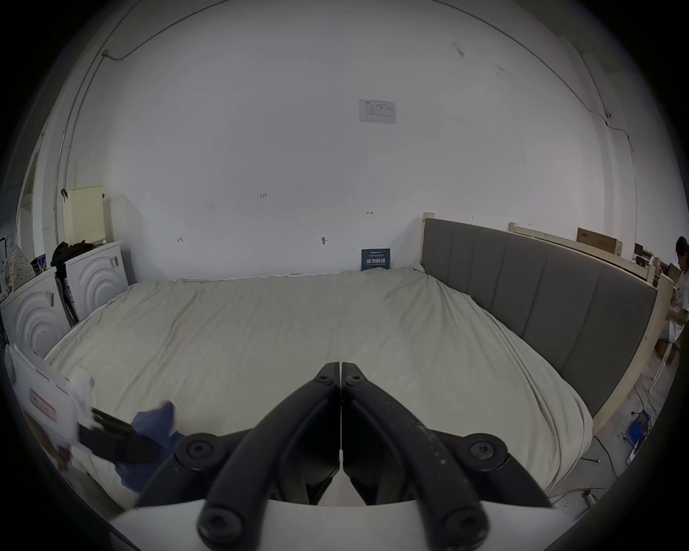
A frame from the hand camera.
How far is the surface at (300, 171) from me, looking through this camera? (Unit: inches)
40.5 inches
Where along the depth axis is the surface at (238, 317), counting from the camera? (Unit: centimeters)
65.5 centimeters
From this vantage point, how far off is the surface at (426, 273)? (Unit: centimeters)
105.6 centimeters
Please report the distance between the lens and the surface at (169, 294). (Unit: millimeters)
822 millimeters
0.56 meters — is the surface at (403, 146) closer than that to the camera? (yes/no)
No
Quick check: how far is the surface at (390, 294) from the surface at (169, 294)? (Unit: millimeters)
1125 millimeters
